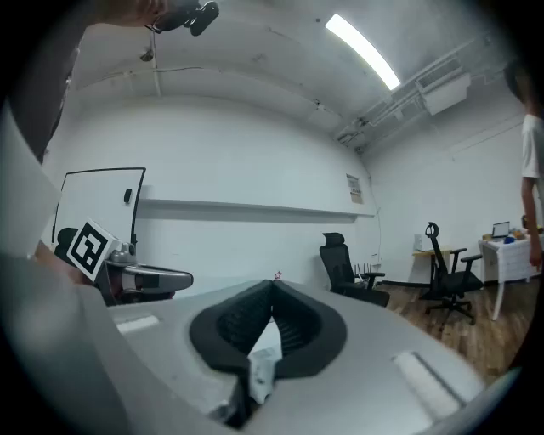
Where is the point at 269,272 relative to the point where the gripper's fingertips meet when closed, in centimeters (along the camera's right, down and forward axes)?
(-3.4, 58.9, 129.3)

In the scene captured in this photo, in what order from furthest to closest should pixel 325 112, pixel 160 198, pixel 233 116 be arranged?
pixel 325 112 > pixel 233 116 > pixel 160 198

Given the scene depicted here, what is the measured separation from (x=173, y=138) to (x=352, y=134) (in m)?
3.048

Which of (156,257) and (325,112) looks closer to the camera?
(156,257)

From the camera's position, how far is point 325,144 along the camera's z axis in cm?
209.2

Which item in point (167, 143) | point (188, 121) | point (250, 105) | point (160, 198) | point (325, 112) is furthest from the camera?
point (325, 112)

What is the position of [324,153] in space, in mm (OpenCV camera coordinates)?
(892, -1088, 2006)

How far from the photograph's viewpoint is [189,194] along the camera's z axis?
1082 mm

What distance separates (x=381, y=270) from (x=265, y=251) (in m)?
2.524

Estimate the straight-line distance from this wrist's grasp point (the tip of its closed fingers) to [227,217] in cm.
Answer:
132.7

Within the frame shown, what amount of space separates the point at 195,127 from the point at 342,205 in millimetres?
2318

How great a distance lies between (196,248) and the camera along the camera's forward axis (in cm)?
116.1

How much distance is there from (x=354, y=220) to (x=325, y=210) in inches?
38.14

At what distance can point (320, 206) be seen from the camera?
168.6cm

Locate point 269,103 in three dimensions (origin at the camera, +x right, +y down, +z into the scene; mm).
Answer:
(-42, -1752, 1612)

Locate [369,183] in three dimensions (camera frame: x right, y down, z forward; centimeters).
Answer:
(220.7, -75.8, 248.4)

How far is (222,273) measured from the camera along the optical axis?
120.7 centimetres

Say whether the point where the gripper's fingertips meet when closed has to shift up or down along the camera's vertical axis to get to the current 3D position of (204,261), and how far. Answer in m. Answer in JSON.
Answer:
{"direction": "down", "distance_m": 0.399}

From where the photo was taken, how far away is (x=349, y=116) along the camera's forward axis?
1819 millimetres

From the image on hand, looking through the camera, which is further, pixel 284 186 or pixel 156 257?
pixel 284 186

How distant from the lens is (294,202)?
1526 mm

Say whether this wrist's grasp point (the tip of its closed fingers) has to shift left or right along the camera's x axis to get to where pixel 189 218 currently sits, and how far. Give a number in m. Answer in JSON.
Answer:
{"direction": "left", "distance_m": 0.840}

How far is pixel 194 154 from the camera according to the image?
1163 mm

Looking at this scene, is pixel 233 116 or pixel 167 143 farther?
pixel 233 116

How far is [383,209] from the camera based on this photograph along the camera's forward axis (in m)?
2.169

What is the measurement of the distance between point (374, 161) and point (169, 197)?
12.091 ft

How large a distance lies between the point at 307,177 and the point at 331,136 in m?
1.453
